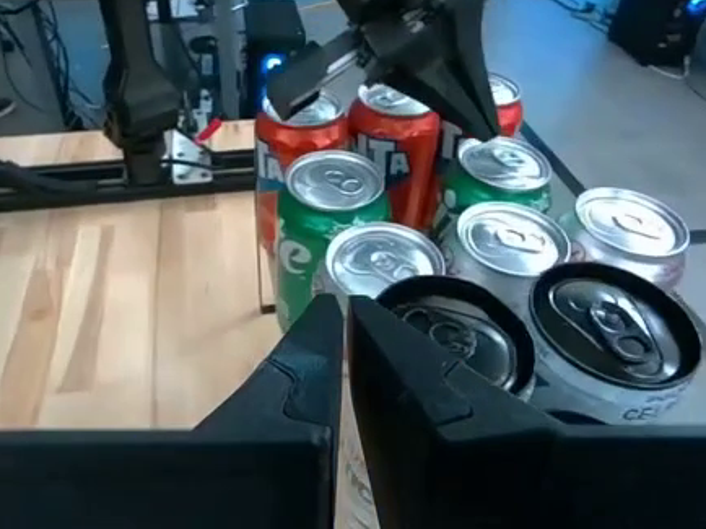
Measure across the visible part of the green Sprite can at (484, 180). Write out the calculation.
True size ~ 6.2 cm
Opposite edges: (440, 190), (549, 167)
Size in the image = sqrt((549 - 440)**2 + (190 - 167)**2) = 111 px
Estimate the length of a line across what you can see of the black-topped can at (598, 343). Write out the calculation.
True size ~ 5.3 cm
Opposite edges: (534, 343), (700, 343)
Size in the image = 700 - 534 = 166 px
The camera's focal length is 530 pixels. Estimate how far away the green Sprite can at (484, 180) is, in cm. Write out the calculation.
Distance from the camera = focal length * true size / size in the image = 530 * 6.2 / 111 = 29.6 cm
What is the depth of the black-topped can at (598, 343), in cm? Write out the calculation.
Distance from the camera = focal length * true size / size in the image = 530 * 5.3 / 166 = 16.9 cm
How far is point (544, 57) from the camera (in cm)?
305.5
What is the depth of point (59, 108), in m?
1.687
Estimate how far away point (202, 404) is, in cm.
47.8
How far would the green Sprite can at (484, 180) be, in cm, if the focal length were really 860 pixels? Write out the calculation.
Distance from the camera = focal length * true size / size in the image = 860 * 6.2 / 111 = 48.0 cm
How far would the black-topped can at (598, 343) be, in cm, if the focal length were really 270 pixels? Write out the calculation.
Distance from the camera = focal length * true size / size in the image = 270 * 5.3 / 166 = 8.6 cm
